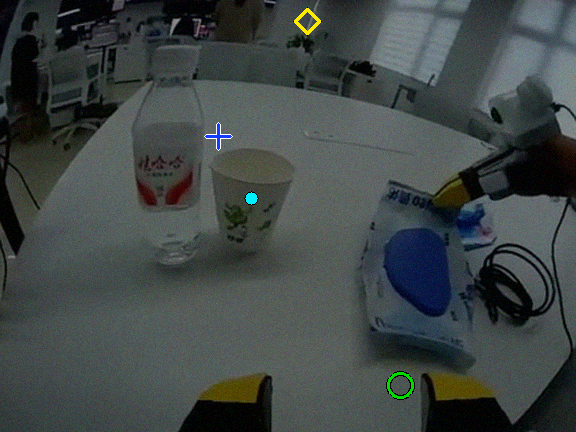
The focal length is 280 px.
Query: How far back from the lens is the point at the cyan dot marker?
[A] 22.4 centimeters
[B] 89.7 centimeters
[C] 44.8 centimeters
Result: A
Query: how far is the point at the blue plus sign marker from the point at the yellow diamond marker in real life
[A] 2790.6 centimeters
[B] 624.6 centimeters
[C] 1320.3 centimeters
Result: B
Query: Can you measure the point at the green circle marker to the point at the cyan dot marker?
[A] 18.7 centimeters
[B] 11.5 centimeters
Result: A
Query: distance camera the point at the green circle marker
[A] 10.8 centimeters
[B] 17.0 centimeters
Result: B
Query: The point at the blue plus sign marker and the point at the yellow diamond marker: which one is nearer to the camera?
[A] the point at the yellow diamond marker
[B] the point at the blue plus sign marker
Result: B
